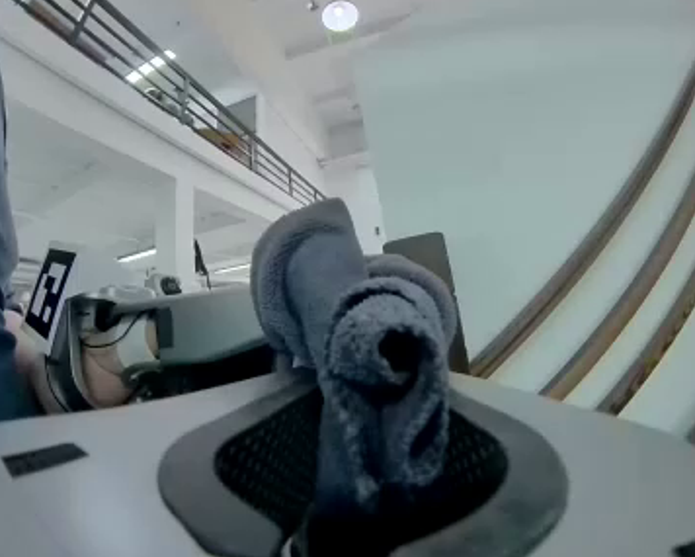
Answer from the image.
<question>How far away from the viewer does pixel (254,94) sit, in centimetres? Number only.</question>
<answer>434.7</answer>
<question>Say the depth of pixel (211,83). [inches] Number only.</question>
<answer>158.4</answer>
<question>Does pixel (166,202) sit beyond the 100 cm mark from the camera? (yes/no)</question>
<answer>Yes.</answer>
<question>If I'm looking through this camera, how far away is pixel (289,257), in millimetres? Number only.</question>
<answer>100</answer>
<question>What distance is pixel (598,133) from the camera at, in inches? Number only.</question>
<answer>26.3</answer>
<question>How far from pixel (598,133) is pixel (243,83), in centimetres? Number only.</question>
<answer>507.3</answer>
